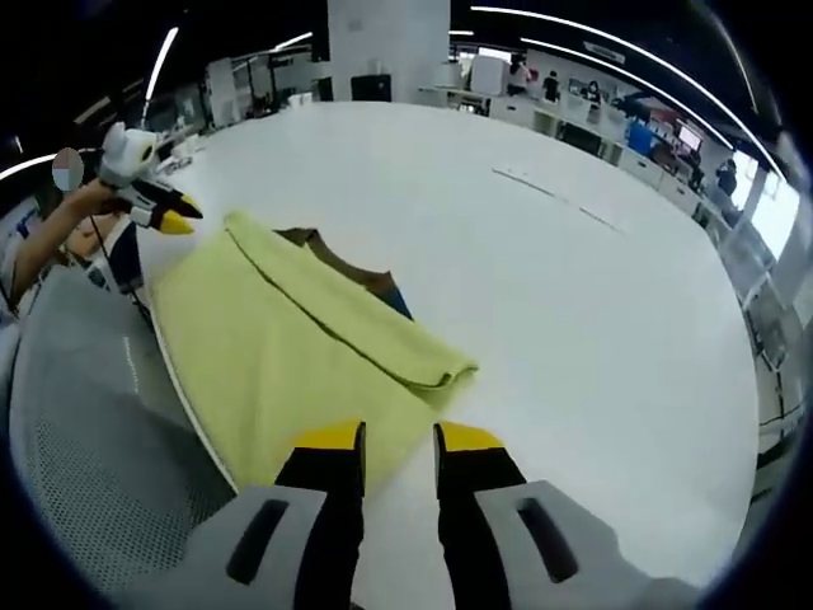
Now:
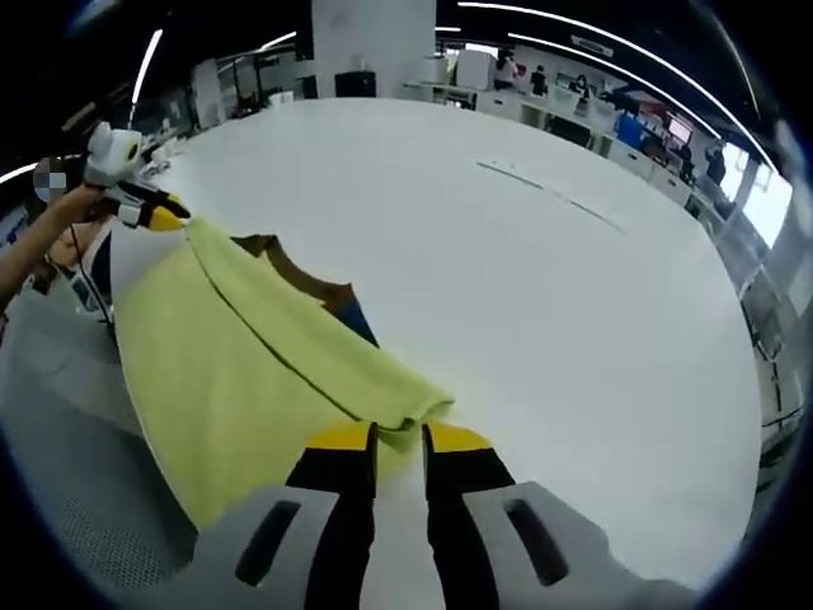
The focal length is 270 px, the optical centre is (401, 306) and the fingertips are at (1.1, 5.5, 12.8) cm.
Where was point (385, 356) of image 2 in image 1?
[421, 329]
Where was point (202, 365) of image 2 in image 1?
[251, 341]
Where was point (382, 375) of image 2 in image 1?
[420, 343]
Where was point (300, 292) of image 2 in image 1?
[344, 278]
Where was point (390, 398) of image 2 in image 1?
[427, 361]
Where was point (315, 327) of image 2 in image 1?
[360, 306]
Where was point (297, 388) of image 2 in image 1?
[345, 355]
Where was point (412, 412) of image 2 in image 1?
[448, 370]
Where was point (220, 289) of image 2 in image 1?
[266, 274]
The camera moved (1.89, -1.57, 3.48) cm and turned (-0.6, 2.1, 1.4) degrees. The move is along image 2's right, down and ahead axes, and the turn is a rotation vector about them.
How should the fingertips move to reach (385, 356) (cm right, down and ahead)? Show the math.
In image 1: (421, 329)
Lens distortion: small
Without the rotation = (421, 329) rotated by (0.6, -2.1, -1.4) degrees = (412, 326)
Parallax in y = 326 - 356 = -30 px
Pixels from centre = 326 - 306 = 20 px
Depth = (focal length * move down - pixels from centre * move ahead) / parallax = (270 * (-1.57) - 20 * 3.48) / (-30) = (-423.9 - 69.6) / (-30) = -493.5 / (-30) = 16.4 cm
Right of the camera = (x - centre x) * depth / focal length = (385 - 401) * 16.4 / 270 = -1.0 cm
Down from the camera = (y - centre y) * depth / focal length = (356 - 306) * 16.4 / 270 = 3.0 cm
From the fingertips = (right, down, depth) - fingertips = (-1.0, 3.0, 16.4) - (1.1, 5.5, 12.8) = (-2.1, -2.5, 3.6) cm
Would the fingertips close on that exact spot? no
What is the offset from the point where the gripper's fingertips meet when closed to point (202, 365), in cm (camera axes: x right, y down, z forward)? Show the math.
In image 1: (251, 341)
Lens distortion: too large to triangulate
Depth: about 15.8 cm
Right of the camera: about -14.9 cm
Down from the camera: about 4.4 cm
From the fingertips = (right, down, depth) - fingertips = (-14.9, 4.4, 15.8) - (1.1, 5.5, 12.8) = (-16.0, -1.1, 3.0) cm
Would the fingertips close on that exact spot? no
